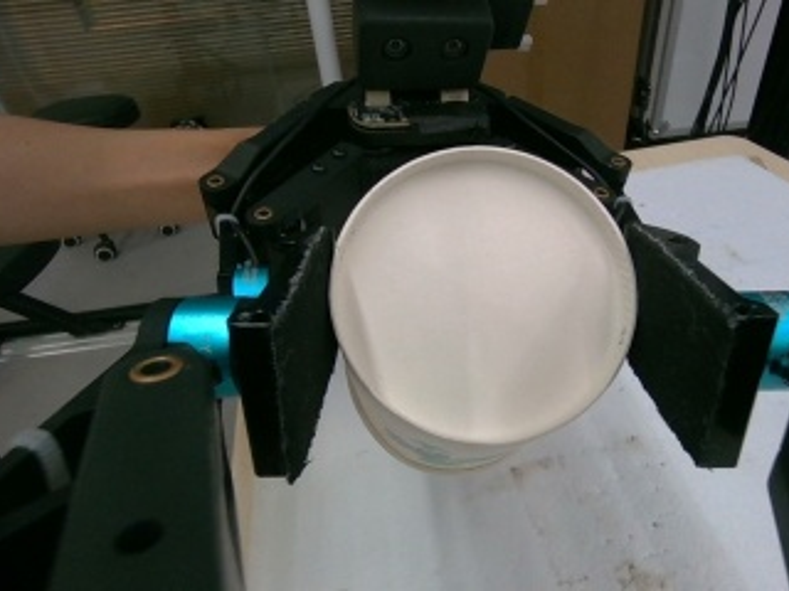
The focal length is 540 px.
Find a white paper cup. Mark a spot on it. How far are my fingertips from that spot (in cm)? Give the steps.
Where the fingertips would meet: at (478, 325), depth ≈ 11.2 cm
White paper cup: at (484, 279), depth ≈ 9.7 cm
Ahead = object depth - fingertip depth = 9.7 - 11.2 = -1.5 cm
Right of the fingertips ≈ 0.0 cm
Down from the fingertips ≈ -0.9 cm
Total distance = √(ahead² + right² + down²) = √((-1.5)² + 0.0² + (-0.9)²) = 1.7 cm
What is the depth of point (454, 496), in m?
0.280
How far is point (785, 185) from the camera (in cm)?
51.9
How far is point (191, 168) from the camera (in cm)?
27.3
